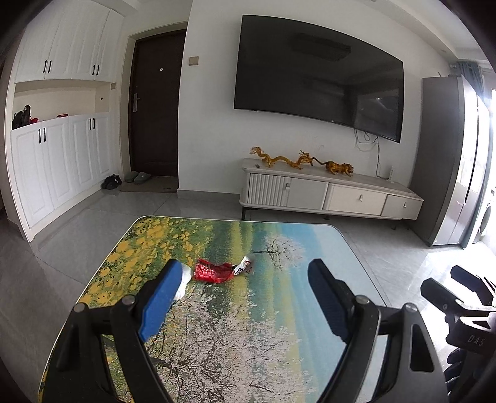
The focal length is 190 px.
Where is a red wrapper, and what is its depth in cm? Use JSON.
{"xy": [207, 272], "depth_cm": 32.8}
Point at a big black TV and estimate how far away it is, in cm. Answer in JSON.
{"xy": [295, 67], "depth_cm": 113.8}
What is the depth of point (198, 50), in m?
1.162
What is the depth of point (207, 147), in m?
1.516
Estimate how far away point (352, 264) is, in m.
0.381
